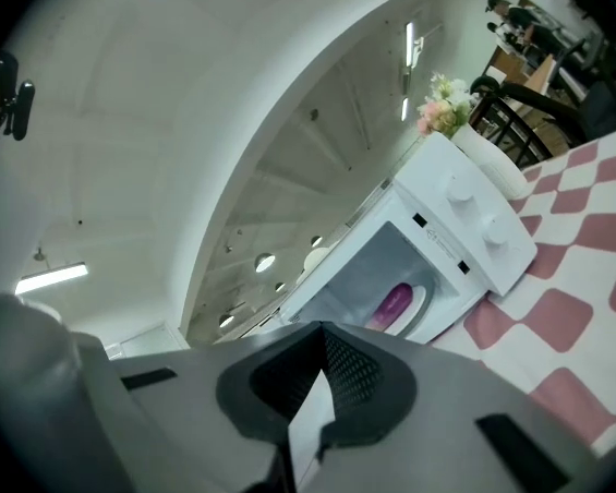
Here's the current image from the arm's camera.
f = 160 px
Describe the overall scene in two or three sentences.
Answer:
A tilted wide-angle view shows a white microwave on a table with a pink and white checkered covering, with a purple object on a white dish inside it. A white vase of pastel flowers stands close to the microwave. Behind them is a large indoor space with a pale arch, ceiling lights and some dark furniture.
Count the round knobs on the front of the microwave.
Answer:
Two knobs
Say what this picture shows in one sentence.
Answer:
The picture shows a gripper in front of a white microwave holding a purple item, on a table with a checkered covering.
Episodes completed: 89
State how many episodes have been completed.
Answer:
89 episodes have been completed.
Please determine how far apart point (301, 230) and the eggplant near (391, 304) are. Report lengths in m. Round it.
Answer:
5.7
